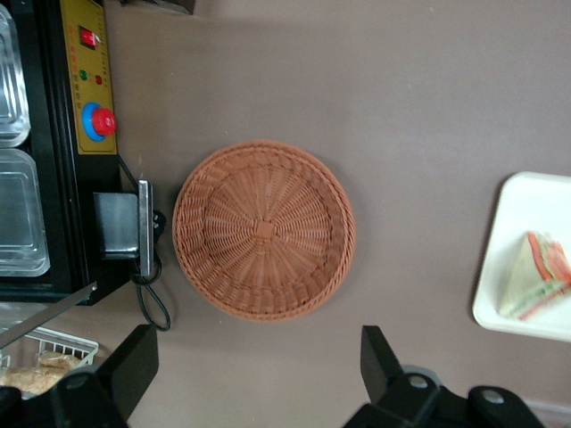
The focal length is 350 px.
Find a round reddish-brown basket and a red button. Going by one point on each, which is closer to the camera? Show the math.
Round reddish-brown basket: at (264, 223), depth ≈ 58.2 cm
Red button: at (103, 124), depth ≈ 52.1 cm
Depths: 52.1 < 58.2
Closer to the camera: red button
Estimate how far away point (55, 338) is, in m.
0.670
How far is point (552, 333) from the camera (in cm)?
58.1
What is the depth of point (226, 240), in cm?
59.6
